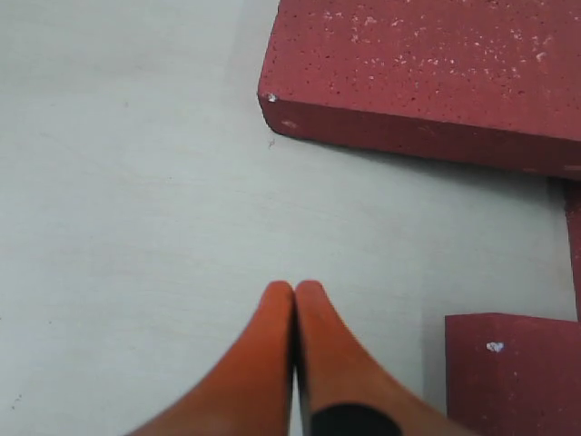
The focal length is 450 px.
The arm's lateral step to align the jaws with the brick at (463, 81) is 10 centimeters right.
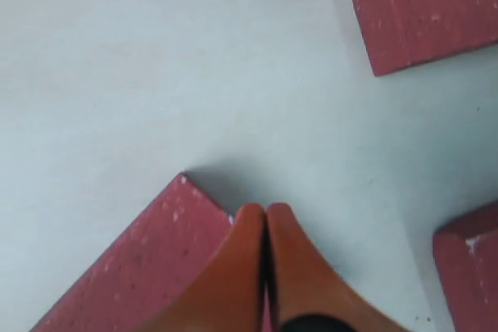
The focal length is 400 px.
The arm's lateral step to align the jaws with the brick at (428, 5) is 11 centimeters right.
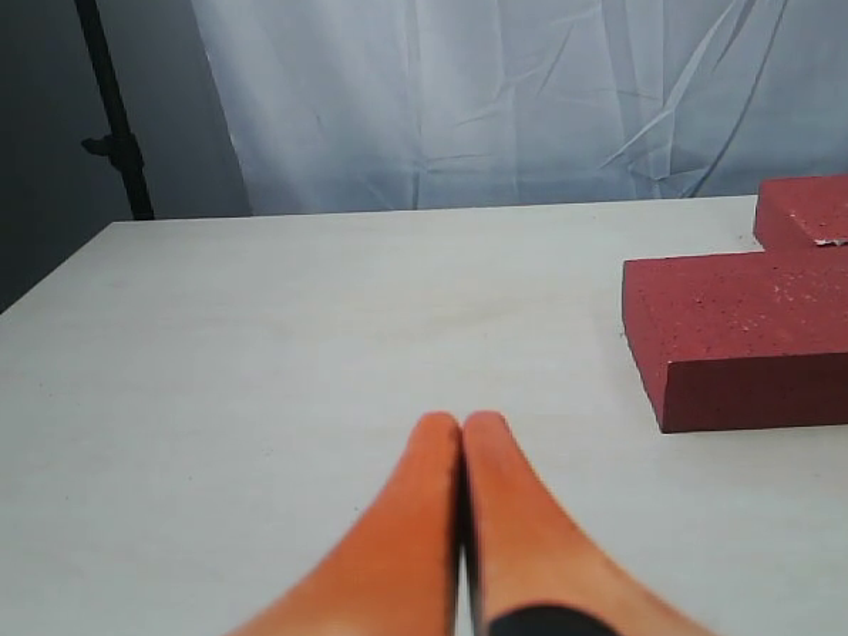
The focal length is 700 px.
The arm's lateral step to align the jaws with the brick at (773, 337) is 17 centimeters right.
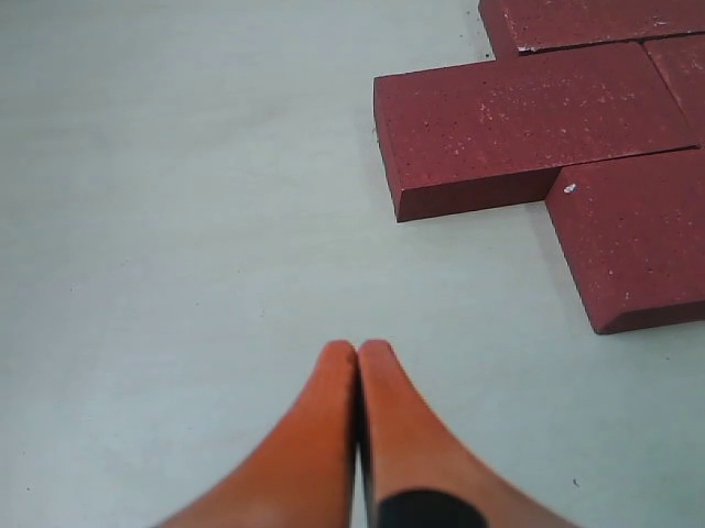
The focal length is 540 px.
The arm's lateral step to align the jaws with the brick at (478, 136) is 10 centimeters right.
